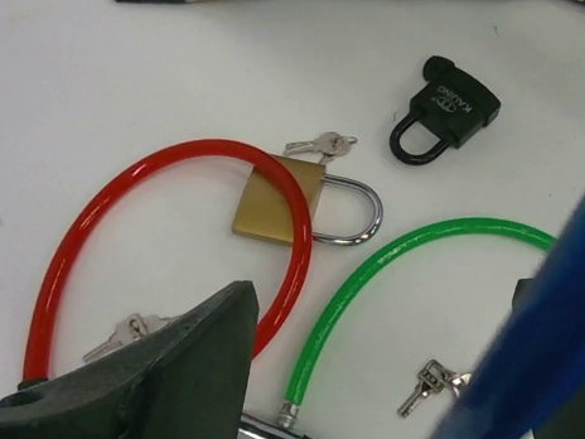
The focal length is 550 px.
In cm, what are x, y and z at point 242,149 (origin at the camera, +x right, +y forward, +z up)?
(-3.4, 40.6, 5.0)

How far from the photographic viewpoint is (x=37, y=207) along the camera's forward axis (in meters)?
0.428

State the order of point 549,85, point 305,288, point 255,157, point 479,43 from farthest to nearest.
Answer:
1. point 479,43
2. point 549,85
3. point 255,157
4. point 305,288

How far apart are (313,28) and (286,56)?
0.039 m

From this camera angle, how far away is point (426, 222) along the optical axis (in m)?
0.388

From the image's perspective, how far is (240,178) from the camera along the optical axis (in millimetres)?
422

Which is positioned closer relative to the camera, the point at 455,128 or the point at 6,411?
the point at 6,411

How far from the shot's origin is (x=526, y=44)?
0.458 m

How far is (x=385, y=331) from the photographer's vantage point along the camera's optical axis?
0.355 metres

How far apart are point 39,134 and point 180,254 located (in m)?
0.158

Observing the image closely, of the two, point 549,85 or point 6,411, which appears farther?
point 549,85

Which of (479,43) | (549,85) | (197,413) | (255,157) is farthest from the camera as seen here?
(479,43)

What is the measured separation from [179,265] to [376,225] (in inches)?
5.45

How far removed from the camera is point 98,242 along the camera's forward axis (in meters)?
0.409

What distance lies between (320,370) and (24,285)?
207 mm

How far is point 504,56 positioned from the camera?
454 mm

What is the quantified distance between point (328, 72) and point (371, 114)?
56 millimetres

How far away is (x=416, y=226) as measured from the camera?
38.8 centimetres

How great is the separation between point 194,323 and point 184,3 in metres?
0.459

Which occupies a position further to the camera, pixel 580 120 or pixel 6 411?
pixel 580 120

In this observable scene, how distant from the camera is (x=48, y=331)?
0.375 meters

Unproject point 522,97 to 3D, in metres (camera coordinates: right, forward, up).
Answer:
(0.193, 0.432, 0.103)

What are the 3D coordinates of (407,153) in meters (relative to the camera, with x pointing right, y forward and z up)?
(0.088, 0.405, 0.050)
